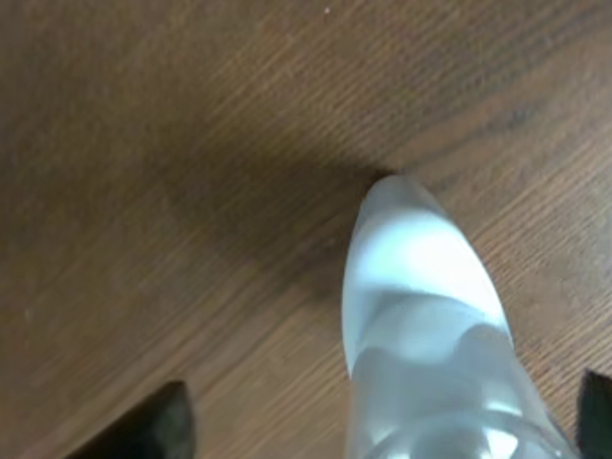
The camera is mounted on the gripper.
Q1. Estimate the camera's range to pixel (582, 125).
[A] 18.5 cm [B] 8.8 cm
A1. A

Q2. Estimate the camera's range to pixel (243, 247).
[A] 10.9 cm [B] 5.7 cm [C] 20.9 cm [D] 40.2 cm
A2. C

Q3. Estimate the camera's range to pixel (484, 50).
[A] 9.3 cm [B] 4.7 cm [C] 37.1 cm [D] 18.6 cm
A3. D

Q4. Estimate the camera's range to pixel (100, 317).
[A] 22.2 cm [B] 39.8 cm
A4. A

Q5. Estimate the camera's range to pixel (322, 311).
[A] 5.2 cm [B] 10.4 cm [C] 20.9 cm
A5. C

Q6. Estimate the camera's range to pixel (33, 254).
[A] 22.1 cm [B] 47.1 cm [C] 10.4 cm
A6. A

